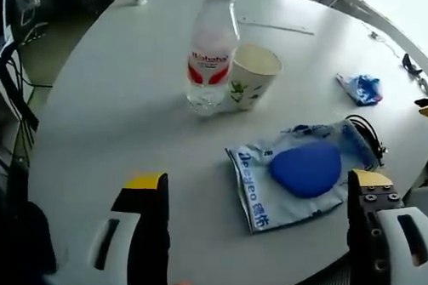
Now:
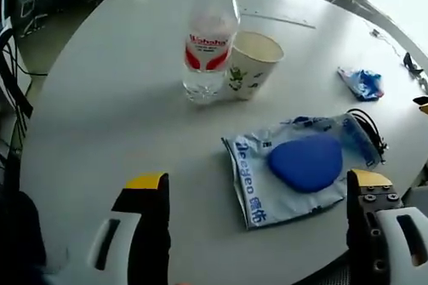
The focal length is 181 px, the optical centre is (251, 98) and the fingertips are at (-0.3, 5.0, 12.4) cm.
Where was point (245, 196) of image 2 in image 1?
[248, 203]
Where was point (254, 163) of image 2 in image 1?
[257, 171]
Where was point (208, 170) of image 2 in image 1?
[212, 180]
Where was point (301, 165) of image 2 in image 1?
[301, 172]
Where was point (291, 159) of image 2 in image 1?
[292, 166]
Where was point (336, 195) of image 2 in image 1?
[335, 199]
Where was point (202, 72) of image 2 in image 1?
[205, 86]
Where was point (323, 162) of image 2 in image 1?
[323, 168]
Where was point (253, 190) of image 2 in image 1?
[256, 196]
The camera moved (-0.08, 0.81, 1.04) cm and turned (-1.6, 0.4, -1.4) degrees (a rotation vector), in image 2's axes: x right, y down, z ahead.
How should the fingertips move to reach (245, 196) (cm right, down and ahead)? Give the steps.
Match in image 1: (248, 203)
Lens distortion: too large to triangulate
Depth by eye ≈ 16.3 cm
Right of the camera ≈ -0.6 cm
Down from the camera ≈ 9.9 cm
Offset = (right, down, depth) - fingertips = (-0.6, 9.9, 16.3) - (-0.3, 5.0, 12.4) = (-0.3, 4.9, 3.9) cm
Is that point where the fingertips would close? no
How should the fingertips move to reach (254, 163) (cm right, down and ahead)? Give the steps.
Match in image 1: (257, 171)
Lens distortion: small
Without the rotation = (257, 171) rotated by (1.6, -0.4, 1.4) degrees = (254, 165)
Shift in y = 165 - 163 = 2 px, too small to triangulate
Depth by eye ≈ 19.5 cm
Right of the camera ≈ 0.4 cm
Down from the camera ≈ 7.4 cm
Offset = (right, down, depth) - fingertips = (0.4, 7.4, 19.5) - (-0.3, 5.0, 12.4) = (0.7, 2.4, 7.1) cm
Is that point where the fingertips would close? no
